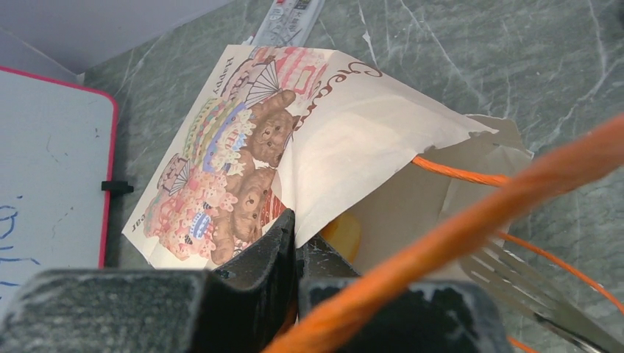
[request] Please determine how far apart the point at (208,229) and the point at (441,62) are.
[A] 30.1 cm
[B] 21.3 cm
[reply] [A] 30.1 cm
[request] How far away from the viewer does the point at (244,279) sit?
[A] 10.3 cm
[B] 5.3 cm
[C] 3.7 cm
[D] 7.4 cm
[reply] [D] 7.4 cm
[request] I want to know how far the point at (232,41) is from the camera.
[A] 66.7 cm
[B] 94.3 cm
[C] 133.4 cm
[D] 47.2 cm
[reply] [D] 47.2 cm
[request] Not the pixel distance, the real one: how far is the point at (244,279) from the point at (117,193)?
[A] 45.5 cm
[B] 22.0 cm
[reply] [A] 45.5 cm
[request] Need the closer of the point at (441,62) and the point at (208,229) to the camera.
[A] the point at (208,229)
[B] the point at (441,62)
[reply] [A] the point at (208,229)
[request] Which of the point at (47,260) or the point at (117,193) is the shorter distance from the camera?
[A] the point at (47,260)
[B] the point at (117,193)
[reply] [A] the point at (47,260)
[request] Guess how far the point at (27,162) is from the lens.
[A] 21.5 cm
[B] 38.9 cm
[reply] [B] 38.9 cm
